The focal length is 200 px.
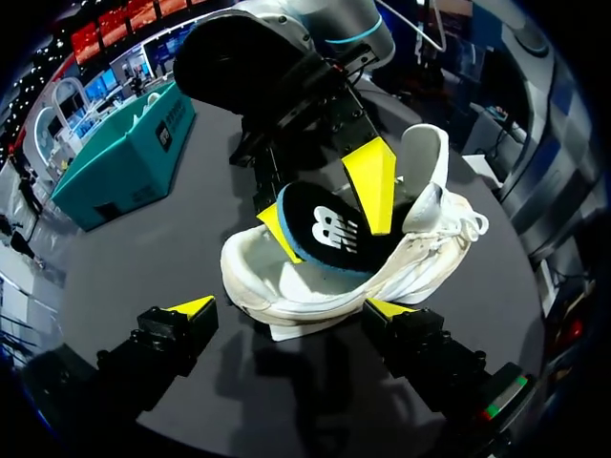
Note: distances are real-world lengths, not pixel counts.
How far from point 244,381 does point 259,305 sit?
12.4 cm

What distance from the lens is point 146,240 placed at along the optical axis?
0.26 metres

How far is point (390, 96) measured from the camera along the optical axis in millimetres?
482

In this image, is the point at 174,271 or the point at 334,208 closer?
the point at 334,208

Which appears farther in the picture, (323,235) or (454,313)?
(454,313)

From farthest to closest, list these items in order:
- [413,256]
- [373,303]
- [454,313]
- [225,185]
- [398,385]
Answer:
[225,185] > [454,313] > [398,385] > [413,256] > [373,303]

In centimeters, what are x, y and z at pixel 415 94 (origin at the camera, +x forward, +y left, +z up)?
(240.7, -194.9, 223.3)

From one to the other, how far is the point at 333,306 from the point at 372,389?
12.5cm

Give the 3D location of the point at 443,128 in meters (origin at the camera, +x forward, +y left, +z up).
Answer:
(1.812, -1.801, 1.250)

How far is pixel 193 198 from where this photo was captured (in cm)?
29.4

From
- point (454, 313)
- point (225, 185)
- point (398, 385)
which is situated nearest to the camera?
point (398, 385)

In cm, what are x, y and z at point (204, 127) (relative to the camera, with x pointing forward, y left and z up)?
(43.0, 24.1, 25.9)

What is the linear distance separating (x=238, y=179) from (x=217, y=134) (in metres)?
0.19

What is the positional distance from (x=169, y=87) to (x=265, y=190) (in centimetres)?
45.5

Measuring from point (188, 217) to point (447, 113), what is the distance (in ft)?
11.56

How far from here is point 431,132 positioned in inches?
3.51

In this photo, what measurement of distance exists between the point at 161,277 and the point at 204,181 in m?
0.17

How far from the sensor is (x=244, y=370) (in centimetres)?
16.5

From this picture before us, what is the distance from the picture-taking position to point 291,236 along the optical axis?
104 millimetres

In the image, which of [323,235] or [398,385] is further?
[398,385]

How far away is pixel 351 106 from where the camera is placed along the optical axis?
0.09 metres

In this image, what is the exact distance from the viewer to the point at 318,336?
18.3 cm

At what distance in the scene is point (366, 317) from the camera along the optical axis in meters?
0.10
